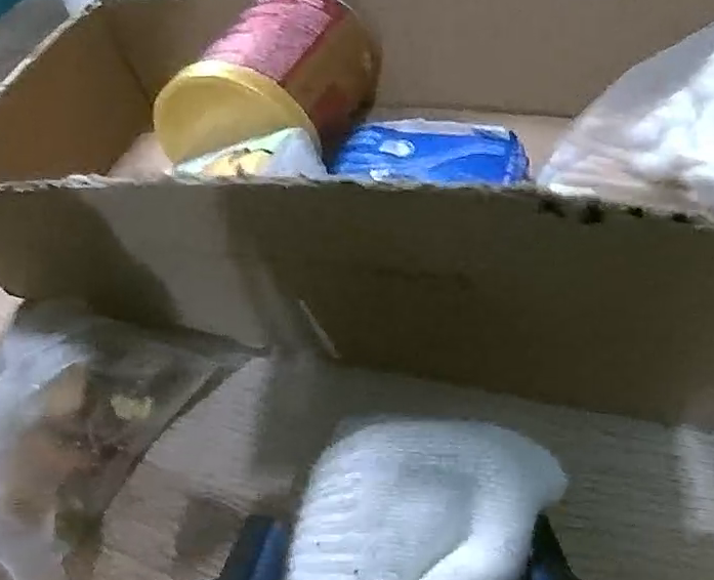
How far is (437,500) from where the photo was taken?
0.101 m

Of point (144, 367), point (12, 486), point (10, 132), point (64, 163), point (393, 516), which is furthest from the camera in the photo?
point (64, 163)

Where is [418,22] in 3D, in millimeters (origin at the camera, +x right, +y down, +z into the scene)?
(20, -91, 200)

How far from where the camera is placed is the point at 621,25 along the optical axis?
0.172 metres

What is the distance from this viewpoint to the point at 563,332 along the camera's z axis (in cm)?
11.6

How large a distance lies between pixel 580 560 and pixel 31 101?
23.7 centimetres

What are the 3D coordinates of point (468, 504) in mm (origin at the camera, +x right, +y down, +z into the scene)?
(19, 36, 100)

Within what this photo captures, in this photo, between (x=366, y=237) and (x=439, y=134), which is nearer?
(x=366, y=237)

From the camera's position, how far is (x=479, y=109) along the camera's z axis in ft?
0.711

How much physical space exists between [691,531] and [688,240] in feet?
0.227

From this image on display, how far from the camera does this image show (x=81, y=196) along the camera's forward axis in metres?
0.131

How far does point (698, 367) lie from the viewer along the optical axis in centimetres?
10.9

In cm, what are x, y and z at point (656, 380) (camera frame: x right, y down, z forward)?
(6.1, 1.8, 11.9)

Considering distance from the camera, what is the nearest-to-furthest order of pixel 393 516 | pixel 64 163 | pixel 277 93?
pixel 393 516 → pixel 277 93 → pixel 64 163

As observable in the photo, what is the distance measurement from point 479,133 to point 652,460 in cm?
10.3

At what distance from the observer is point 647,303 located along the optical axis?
99 millimetres

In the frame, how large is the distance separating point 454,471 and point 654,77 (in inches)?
3.66

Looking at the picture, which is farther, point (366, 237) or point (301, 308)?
point (301, 308)

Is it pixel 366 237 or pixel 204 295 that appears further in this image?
pixel 204 295

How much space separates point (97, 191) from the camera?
0.417 feet

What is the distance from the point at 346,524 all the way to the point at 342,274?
0.049m

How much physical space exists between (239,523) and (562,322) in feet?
0.291

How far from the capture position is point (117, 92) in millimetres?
253
